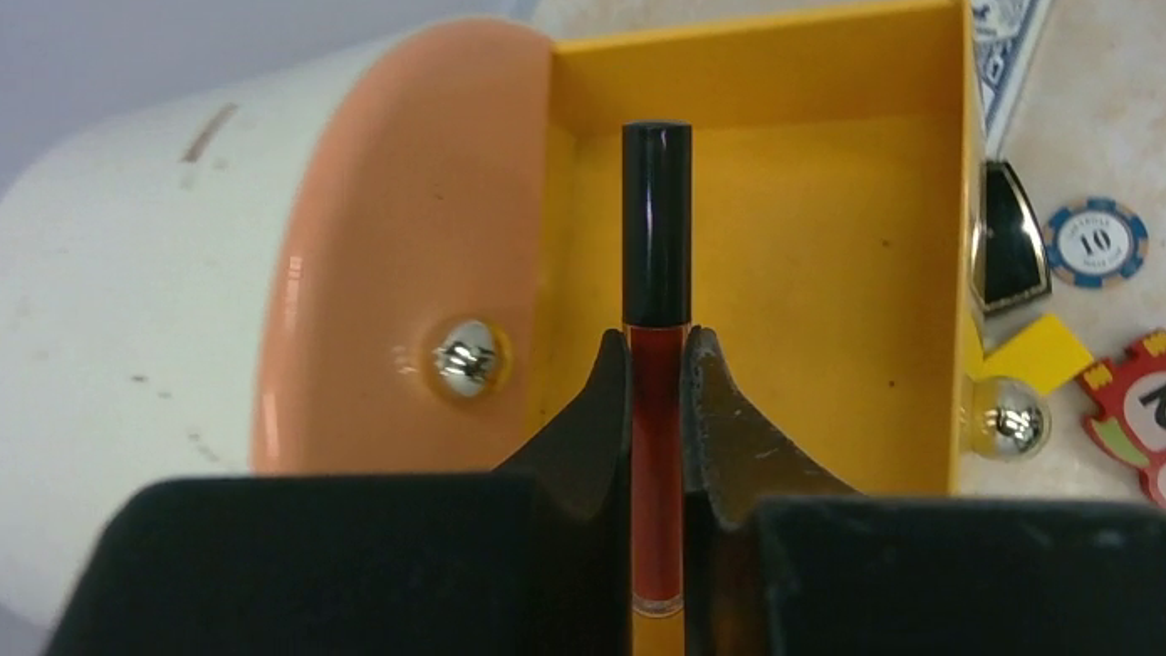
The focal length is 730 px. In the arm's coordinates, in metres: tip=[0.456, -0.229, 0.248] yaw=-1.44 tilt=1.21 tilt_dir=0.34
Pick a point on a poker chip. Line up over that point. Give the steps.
Poker chip: at (1094, 235)
Going straight down, the gripper lands at: (830, 395)
Offset right in the image ≈ 0.093 m
Offset up in the image ≈ 0.071 m
Image right, in the arm's axes = (cos(yaw), sin(yaw)) = (cos(-1.44), sin(-1.44)) = (0.130, -0.991)
Image up, in the arm's axes = (-sin(yaw), cos(yaw)) = (0.991, 0.130)
Move = offset right · image right + offset up · image up = 0.093 · (0.130, -0.991) + 0.071 · (0.991, 0.130) = (0.082, -0.083) m
Goal = tip + move = (0.456, -0.229) + (0.082, -0.083) = (0.538, -0.312) m
Distance to move = √(0.082² + (-0.083)²) = 0.117 m
Lined up already (within 0.02 m)? 0.117 ≥ 0.02, so no
